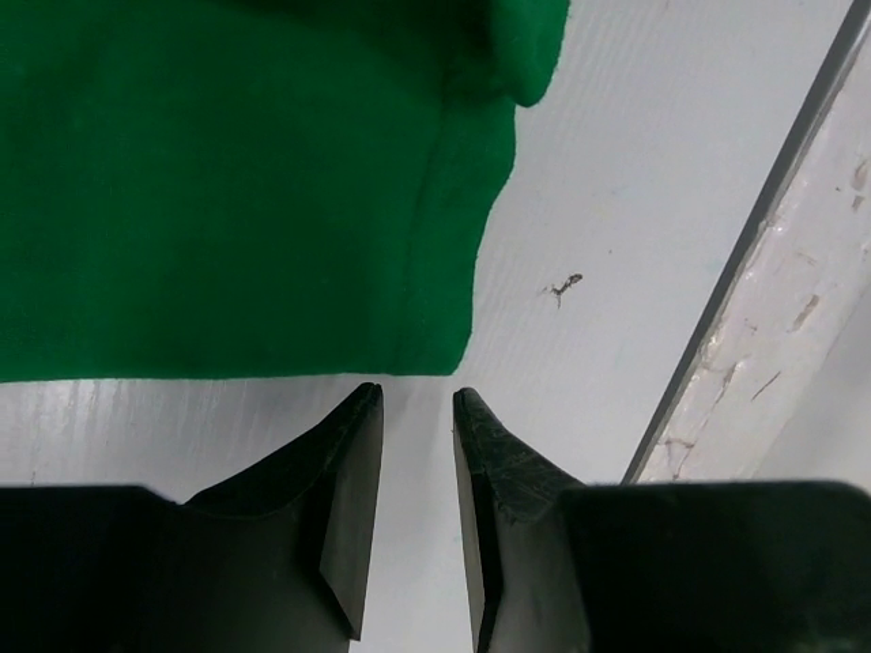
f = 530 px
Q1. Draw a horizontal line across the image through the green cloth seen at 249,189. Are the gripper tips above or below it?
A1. below

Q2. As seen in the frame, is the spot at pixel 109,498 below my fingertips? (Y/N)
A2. Y

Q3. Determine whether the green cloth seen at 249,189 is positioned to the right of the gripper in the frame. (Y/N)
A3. N

